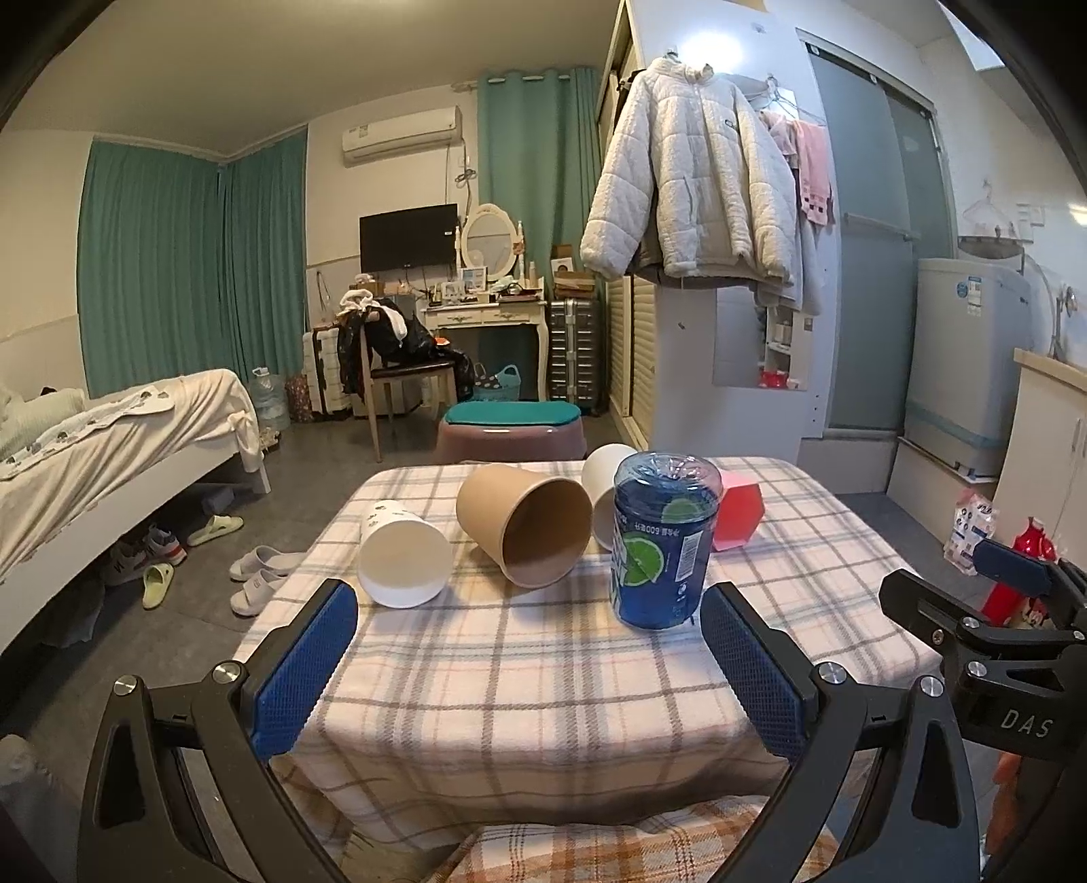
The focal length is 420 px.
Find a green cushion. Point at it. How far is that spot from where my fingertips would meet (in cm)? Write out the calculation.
Where the fingertips would meet: pixel (527, 574), depth: about 13.1 cm
Green cushion: pixel (469, 412), depth: about 96.7 cm
Ahead = object depth - fingertip depth = 96.7 - 13.1 = 83.6 cm
Right of the fingertips: about -13.5 cm
Down from the fingertips: about -15.7 cm
Distance = sqrt(ahead^2 + right^2 + down^2) = sqrt(83.6^2 + (-13.5)^2 + (-15.7)^2) = 86.1 cm
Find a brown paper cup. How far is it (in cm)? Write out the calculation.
Location: (530, 519)
Opposite edges: (456, 513), (587, 542)
Size in the image = sqrt((587 - 456)^2 + (542 - 513)^2) = 134 px
Actual size: about 11.1 cm
Depth = focal length * actual size / size in the image = 420 * 11.1 / 134 = 34.8 cm
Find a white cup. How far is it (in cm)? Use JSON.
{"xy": [405, 559], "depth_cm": 29.4}
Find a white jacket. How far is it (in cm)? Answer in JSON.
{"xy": [688, 130], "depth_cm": 84.5}
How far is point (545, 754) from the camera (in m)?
0.19
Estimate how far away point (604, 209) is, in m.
0.92
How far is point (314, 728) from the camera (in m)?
0.19
